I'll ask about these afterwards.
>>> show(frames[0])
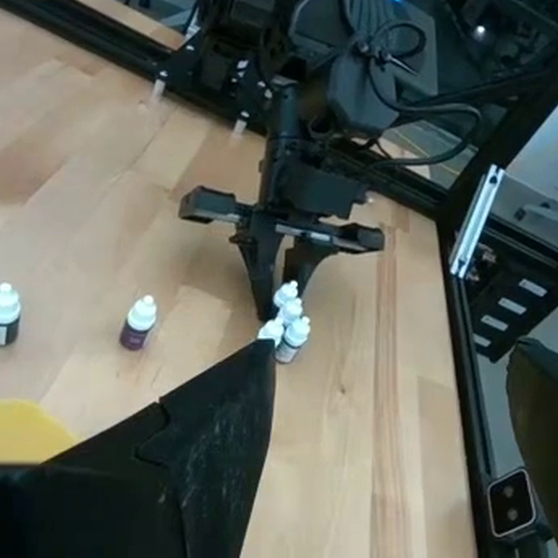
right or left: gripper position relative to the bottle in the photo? Right.
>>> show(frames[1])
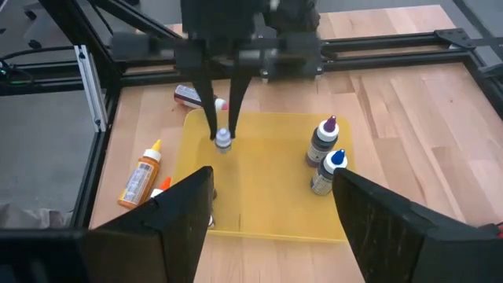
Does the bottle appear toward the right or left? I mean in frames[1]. Left.
